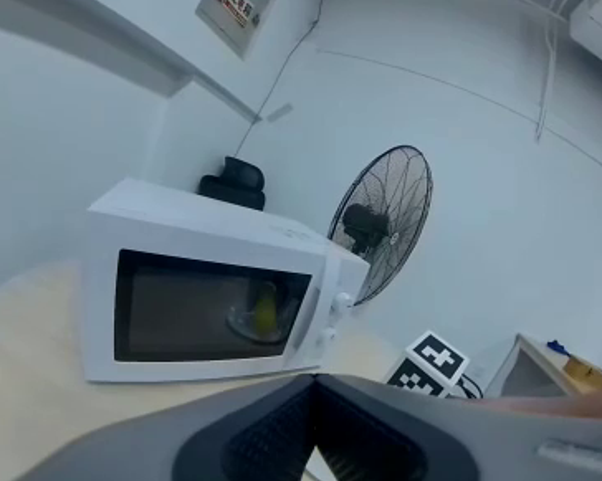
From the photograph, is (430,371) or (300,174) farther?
(300,174)

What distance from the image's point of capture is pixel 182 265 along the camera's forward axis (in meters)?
0.28

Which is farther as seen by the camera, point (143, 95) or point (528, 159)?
point (528, 159)

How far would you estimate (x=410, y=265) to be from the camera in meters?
1.53

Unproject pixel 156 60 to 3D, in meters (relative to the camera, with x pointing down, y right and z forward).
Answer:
(-0.812, -0.646, 0.905)

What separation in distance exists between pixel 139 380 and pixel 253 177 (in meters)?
1.42

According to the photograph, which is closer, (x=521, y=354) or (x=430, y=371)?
(x=430, y=371)

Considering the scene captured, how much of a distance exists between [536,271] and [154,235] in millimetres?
2043

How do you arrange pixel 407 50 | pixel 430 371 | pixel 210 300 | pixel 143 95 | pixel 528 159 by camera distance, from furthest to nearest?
pixel 407 50 → pixel 528 159 → pixel 143 95 → pixel 210 300 → pixel 430 371

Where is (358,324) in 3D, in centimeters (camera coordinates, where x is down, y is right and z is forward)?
(28.0, 18.9, 78.6)

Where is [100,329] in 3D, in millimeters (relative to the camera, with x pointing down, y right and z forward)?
(106, -248, 249)

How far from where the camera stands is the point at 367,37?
1472 millimetres

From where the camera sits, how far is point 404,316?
5.148ft

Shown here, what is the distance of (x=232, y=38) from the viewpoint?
3.580ft

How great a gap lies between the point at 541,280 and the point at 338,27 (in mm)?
2297

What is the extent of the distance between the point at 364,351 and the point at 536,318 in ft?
5.41

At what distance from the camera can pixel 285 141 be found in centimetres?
168.7

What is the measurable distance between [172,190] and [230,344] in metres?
0.33

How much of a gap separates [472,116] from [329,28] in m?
1.18

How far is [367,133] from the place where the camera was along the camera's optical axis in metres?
1.54

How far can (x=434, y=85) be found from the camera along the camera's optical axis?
1390mm

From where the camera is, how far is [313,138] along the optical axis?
163.5 cm

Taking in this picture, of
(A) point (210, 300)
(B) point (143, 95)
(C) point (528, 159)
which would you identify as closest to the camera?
(A) point (210, 300)
